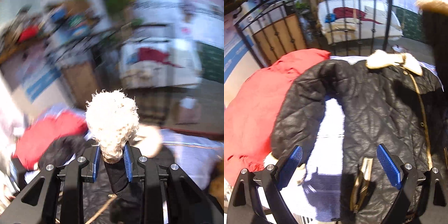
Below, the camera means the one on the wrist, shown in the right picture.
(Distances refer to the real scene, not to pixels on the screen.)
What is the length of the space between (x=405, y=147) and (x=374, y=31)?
848 millimetres

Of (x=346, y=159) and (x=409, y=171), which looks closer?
(x=409, y=171)

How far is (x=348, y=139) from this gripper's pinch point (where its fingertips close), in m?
0.126

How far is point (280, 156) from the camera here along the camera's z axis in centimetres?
22.1

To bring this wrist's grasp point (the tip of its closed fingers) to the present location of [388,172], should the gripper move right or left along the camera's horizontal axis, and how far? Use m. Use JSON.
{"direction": "right", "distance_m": 0.043}

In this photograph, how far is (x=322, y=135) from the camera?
29.9cm

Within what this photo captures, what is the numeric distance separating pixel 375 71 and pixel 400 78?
95mm

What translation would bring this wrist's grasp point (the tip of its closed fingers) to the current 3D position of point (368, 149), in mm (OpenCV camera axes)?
(72, 47, 98)

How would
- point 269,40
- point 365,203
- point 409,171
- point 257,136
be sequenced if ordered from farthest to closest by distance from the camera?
point 269,40 > point 257,136 > point 365,203 > point 409,171

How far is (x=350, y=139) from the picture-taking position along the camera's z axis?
24.7 centimetres

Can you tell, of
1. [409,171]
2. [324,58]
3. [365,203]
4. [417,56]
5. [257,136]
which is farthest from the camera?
[417,56]

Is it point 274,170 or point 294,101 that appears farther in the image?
point 294,101

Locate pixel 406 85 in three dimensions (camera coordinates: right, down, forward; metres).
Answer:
(0.241, -0.093, 0.301)

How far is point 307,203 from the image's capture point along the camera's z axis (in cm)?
20.7

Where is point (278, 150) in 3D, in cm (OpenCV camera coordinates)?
(-14.1, 9.2, 21.7)

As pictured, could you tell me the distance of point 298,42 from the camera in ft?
2.412

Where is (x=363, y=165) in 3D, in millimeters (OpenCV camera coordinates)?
(60, 120, 213)

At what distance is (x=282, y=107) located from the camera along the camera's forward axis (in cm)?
22.8

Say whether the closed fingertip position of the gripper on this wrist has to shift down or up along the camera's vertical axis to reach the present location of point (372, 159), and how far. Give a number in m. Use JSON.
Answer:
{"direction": "down", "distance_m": 0.068}

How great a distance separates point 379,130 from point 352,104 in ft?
0.330

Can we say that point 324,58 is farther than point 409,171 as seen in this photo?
Yes

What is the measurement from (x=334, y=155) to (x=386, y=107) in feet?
0.638

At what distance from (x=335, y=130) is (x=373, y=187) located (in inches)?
7.21

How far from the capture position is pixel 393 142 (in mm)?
224

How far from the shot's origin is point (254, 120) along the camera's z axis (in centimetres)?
22.3

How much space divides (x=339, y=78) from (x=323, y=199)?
0.326 m

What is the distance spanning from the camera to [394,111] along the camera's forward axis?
0.271 meters
